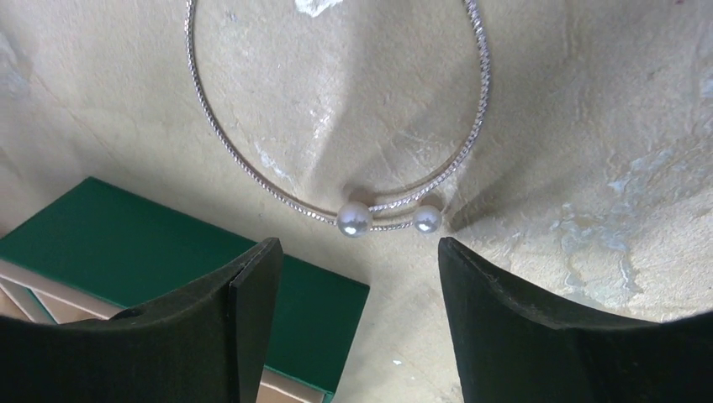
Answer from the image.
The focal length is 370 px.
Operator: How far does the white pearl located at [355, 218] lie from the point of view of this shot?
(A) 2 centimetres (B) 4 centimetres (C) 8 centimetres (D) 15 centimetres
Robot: D
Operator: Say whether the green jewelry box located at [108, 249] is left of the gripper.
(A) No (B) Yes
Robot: B
